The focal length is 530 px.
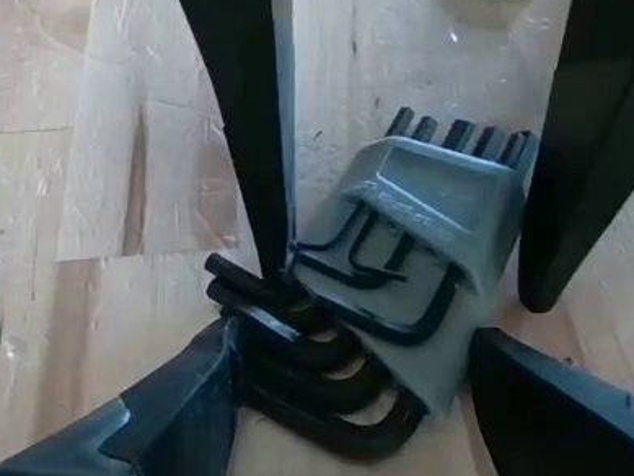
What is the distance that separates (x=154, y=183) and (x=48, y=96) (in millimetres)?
32

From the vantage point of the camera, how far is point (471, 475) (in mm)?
81

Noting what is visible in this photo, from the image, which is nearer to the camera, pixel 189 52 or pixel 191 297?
pixel 191 297

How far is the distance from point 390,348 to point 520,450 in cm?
2.4

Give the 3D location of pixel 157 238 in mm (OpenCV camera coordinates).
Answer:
(-29, 0, 96)

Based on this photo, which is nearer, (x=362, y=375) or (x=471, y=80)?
(x=362, y=375)

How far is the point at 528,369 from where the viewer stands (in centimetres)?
7.4

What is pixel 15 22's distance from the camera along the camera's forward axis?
118mm

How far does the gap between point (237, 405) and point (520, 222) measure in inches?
2.39

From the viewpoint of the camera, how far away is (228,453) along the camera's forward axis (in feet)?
0.256

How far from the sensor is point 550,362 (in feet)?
0.252

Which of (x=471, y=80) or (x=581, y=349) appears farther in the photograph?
(x=471, y=80)

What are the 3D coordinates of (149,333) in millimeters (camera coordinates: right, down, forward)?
(-28, 16, 88)

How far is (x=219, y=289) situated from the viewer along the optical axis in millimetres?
90

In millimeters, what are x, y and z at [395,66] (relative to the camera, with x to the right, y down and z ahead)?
(17, -38, 119)

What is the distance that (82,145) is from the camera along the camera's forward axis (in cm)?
10.4

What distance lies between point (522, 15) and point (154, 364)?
11.5 cm

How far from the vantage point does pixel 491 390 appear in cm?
8.2

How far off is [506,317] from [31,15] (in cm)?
12.0

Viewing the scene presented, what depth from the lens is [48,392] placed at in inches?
3.25

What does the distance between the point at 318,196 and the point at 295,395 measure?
3.8 cm
